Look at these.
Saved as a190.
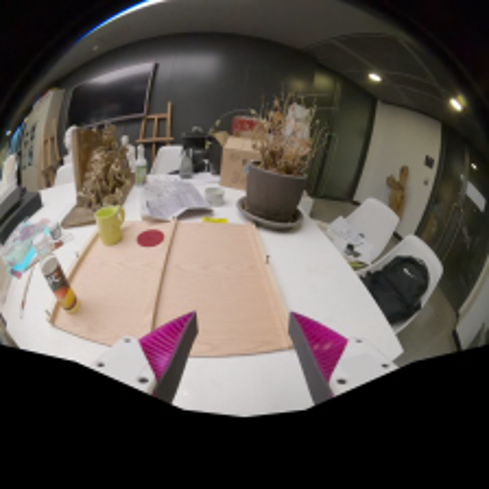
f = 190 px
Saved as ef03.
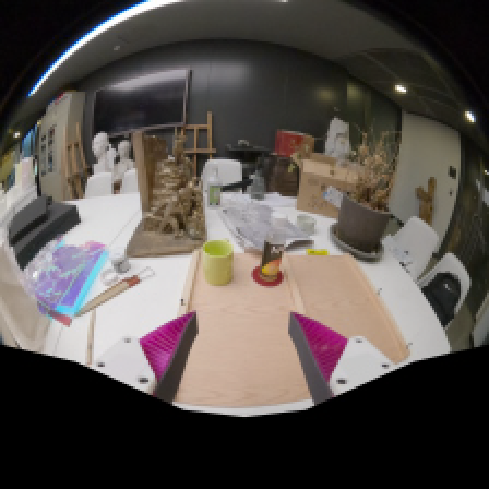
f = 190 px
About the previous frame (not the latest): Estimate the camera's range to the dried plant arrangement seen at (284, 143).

0.636 m.

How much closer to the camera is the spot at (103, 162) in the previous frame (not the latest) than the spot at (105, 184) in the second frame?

0.794 m.

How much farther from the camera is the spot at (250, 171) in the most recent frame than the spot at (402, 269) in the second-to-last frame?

1.266 m.

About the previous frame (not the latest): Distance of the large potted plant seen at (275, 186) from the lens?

0.609 m.

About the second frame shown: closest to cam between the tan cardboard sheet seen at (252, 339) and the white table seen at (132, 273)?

The tan cardboard sheet.

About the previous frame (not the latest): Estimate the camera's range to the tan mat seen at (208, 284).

0.430 m.

